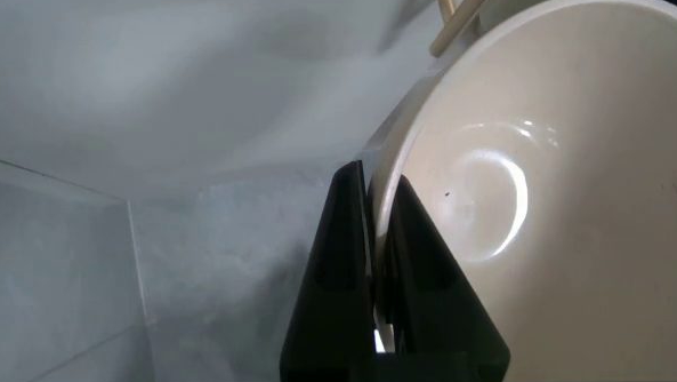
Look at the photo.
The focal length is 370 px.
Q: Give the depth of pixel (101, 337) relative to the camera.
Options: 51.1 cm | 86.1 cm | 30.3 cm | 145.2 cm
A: 51.1 cm
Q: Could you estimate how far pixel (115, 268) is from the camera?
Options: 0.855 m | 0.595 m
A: 0.595 m
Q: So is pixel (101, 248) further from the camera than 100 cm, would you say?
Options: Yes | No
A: No
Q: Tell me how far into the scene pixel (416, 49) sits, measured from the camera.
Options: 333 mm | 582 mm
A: 333 mm
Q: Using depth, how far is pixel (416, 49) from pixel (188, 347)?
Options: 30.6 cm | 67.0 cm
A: 67.0 cm
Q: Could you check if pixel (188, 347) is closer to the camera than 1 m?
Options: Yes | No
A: Yes
